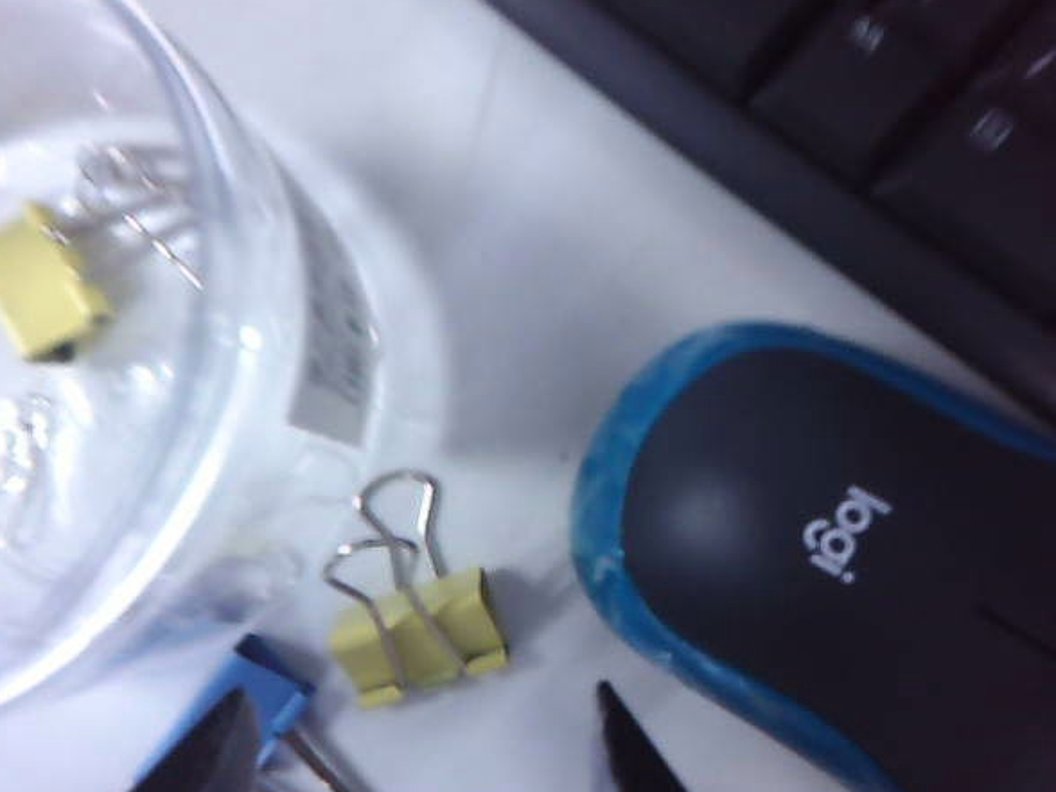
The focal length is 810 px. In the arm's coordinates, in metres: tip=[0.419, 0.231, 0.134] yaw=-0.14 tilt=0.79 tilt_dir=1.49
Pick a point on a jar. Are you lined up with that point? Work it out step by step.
Jar: at (241, 408)
Where the gripper would land if lowered straight down: (466, 662)
Gap right in the picture ≈ -0.021 m
Gap up in the picture ≈ 0.031 m
Picture right, in the arm's axes = (cos(yaw), sin(yaw)) = (cos(-0.14), sin(-0.14)) = (0.990, -0.140)
Picture up, in the arm's axes = (-sin(yaw), cos(yaw)) = (0.140, 0.990)
Move = gap right × picture right + gap up × picture up = -0.021 × (0.990, -0.140) + 0.031 × (0.140, 0.990) = (-0.016, 0.034) m
Target = tip + move = (0.419, 0.231) + (-0.016, 0.034) = (0.403, 0.265) m
Distance to move = √((-0.016)² + 0.034²) = 0.038 m
Lined up (within 0.02 m)? 0.038 ≥ 0.02, so no
